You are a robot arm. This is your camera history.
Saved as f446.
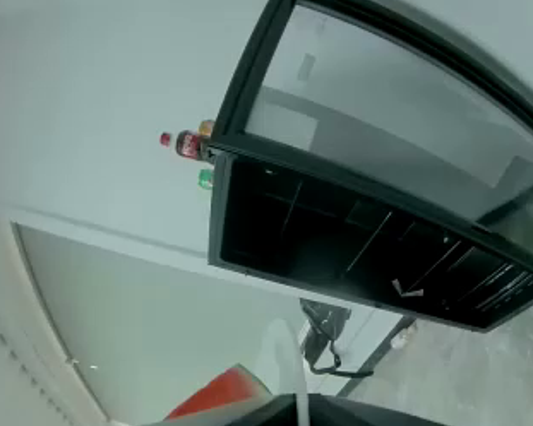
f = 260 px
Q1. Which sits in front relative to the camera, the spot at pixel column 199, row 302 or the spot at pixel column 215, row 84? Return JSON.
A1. {"estimate": "spot at pixel column 215, row 84"}

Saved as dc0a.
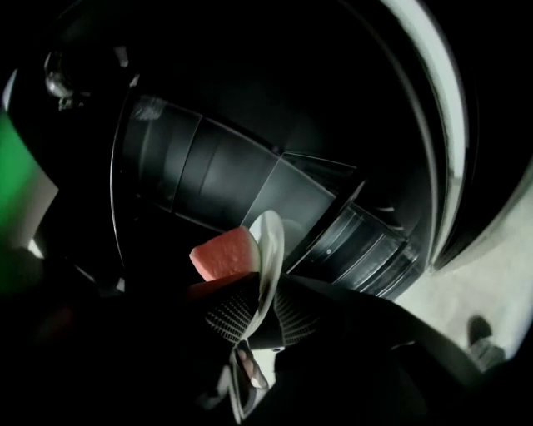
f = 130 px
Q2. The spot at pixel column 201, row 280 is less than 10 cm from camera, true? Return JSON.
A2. {"estimate": false}

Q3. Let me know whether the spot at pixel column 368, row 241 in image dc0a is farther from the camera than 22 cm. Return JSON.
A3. {"estimate": true}

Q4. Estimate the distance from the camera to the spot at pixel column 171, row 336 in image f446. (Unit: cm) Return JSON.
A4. {"estimate_cm": 159.3}

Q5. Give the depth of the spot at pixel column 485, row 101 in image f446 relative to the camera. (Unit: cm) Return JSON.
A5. {"estimate_cm": 53.7}

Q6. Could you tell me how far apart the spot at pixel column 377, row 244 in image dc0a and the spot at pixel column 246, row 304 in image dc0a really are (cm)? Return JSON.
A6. {"estimate_cm": 50.9}

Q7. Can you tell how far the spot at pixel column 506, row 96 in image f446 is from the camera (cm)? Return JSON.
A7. {"estimate_cm": 51.0}

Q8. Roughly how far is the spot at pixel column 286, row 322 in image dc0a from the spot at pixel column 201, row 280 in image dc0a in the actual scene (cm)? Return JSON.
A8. {"estimate_cm": 26.6}

